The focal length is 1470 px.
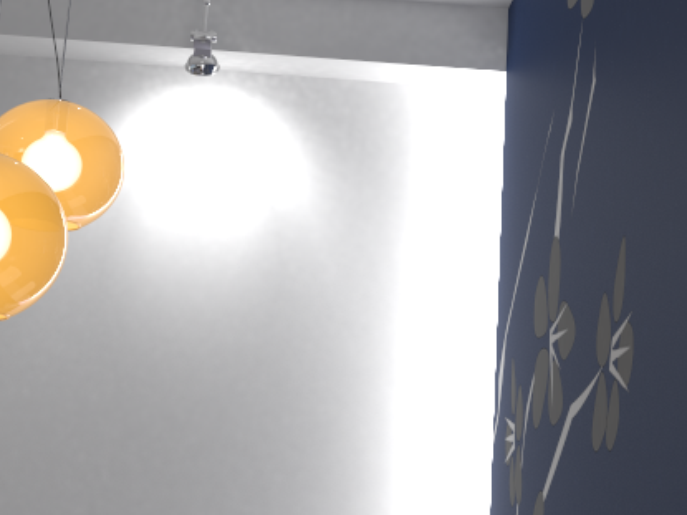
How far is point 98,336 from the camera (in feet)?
21.6

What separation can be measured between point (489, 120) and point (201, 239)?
145 centimetres

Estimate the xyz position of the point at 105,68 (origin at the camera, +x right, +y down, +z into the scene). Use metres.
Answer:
(-1.11, -0.88, 6.80)

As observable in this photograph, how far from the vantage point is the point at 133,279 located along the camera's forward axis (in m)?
6.65

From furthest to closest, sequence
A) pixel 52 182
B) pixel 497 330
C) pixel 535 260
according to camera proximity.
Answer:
pixel 497 330 > pixel 535 260 > pixel 52 182

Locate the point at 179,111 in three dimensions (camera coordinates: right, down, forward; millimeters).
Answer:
(-761, -677, 6787)

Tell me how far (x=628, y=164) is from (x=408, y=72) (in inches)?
107

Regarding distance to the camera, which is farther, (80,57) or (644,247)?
(80,57)

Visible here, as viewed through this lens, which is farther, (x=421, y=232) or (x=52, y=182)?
(x=421, y=232)

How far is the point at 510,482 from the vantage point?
18.9 ft

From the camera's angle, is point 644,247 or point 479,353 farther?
point 479,353

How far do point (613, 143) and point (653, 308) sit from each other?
731mm

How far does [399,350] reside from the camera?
6.65m

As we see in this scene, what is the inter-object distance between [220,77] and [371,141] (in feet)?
2.51

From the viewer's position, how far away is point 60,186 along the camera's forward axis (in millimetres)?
3461

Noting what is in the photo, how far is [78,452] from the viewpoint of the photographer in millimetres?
6506

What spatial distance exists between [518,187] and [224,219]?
4.77 feet

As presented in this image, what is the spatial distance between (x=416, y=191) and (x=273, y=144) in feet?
2.27

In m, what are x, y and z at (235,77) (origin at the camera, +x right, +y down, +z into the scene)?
(-0.50, -0.84, 6.83)

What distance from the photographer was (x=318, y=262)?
22.0ft

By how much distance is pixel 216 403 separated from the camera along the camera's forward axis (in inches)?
259

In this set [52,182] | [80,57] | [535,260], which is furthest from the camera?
[80,57]

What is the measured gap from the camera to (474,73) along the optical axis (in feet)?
21.8
